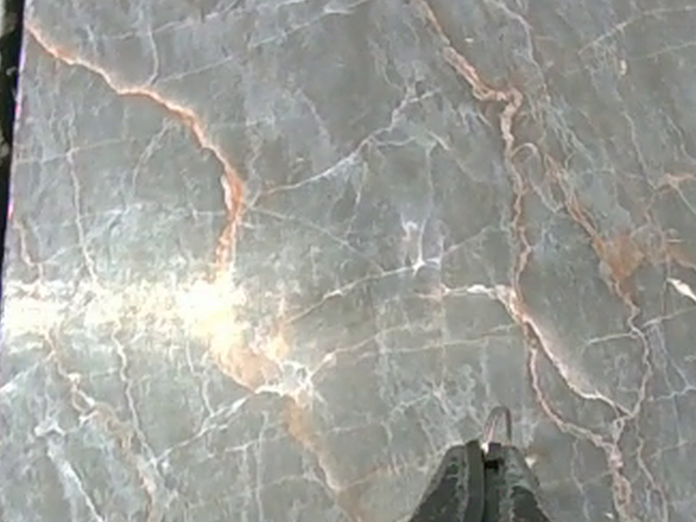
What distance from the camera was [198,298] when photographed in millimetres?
208

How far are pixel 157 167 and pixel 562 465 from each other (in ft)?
0.364

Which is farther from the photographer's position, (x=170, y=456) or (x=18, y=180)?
(x=18, y=180)

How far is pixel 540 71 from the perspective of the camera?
22.1cm

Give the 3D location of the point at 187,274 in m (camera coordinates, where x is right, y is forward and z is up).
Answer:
(-0.034, 0.210, -0.004)

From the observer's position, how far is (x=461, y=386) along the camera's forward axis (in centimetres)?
19.9

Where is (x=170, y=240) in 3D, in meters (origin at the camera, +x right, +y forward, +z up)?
(-0.038, 0.213, 0.004)

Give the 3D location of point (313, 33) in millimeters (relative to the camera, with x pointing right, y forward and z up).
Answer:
(-7, 227, 53)

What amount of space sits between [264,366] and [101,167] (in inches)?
2.28

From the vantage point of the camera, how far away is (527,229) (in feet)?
0.687

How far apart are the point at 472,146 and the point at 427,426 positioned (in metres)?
0.066

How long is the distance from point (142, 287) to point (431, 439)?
0.231ft

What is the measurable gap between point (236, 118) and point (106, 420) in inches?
2.87

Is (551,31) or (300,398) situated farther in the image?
(551,31)

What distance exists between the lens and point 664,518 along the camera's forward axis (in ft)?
0.617

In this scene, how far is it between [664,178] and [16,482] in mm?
156

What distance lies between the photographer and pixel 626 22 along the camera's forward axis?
22.5 centimetres

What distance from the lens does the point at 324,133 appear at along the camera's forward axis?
0.219 m

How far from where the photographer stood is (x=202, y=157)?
21.8 cm

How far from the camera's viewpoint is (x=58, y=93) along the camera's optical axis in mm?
225

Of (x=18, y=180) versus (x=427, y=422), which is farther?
(x=18, y=180)
